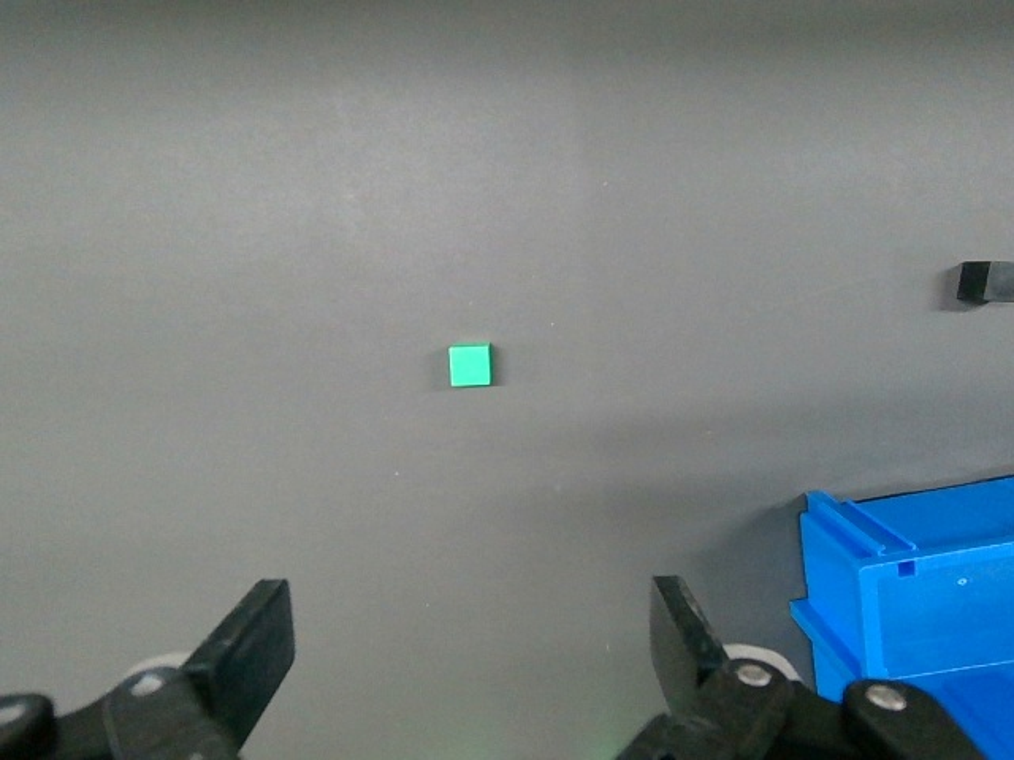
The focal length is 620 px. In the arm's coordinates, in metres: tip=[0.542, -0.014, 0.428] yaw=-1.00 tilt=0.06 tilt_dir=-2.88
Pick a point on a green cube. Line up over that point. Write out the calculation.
Green cube: at (469, 360)
Going straight down, the gripper lands at: (510, 384)
Offset right in the image ≈ -0.036 m
Offset up in the image ≈ 0.027 m
Image right, in the arm's axes = (cos(yaw), sin(yaw)) = (cos(-1.00), sin(-1.00)) = (0.540, -0.841)
Image up, in the arm's axes = (-sin(yaw), cos(yaw)) = (0.841, 0.540)
Move = offset right · image right + offset up · image up = -0.036 · (0.540, -0.841) + 0.027 · (0.841, 0.540) = (0.003, 0.045) m
Goal = tip + move = (0.542, -0.014) + (0.003, 0.045) = (0.545, 0.031) m
Distance to move = √(0.003² + 0.045²) = 0.045 m
Already lined up (within 0.02 m)? 0.045 ≥ 0.02, so no
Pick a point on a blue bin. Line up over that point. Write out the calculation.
Blue bin: at (910, 573)
Going straight down, the gripper lands at: (510, 384)
Offset right in the image ≈ 0.307 m
Offset up in the image ≈ -0.132 m
Image right, in the arm's axes = (cos(yaw), sin(yaw)) = (cos(-1.00), sin(-1.00)) = (0.540, -0.841)
Image up, in the arm's axes = (-sin(yaw), cos(yaw)) = (0.841, 0.540)
Move = offset right · image right + offset up · image up = 0.307 · (0.540, -0.841) + (-0.132) · (0.841, 0.540) = (0.055, -0.329) m
Goal = tip + move = (0.542, -0.014) + (0.055, -0.329) = (0.597, -0.343) m
Distance to move = √(0.055² + (-0.329)²) = 0.334 m
Already lined up (within 0.02 m)? 0.334 ≥ 0.02, so no
